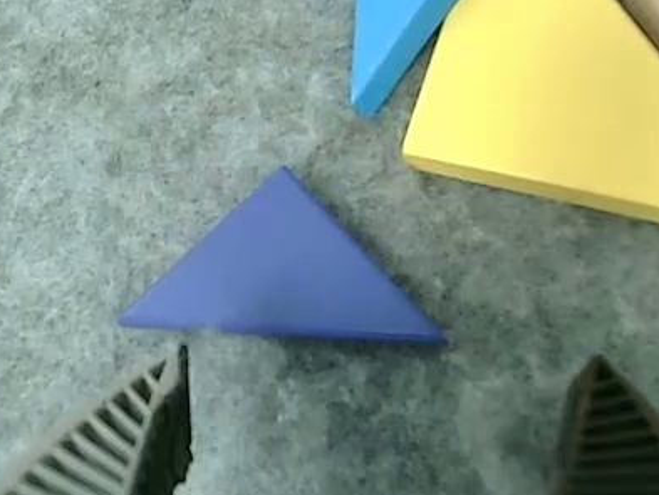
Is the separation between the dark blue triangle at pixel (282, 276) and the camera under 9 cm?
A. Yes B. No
B

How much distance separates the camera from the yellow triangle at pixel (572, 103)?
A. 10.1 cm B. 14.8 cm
B

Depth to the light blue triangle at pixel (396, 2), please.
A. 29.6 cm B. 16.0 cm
B

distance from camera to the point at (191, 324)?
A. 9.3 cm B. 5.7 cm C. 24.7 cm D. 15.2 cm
D

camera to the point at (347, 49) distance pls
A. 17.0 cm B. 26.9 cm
A

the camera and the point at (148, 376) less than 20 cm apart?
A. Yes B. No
A

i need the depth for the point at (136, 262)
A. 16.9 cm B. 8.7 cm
A

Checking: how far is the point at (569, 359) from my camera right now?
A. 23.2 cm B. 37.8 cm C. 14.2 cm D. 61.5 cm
C

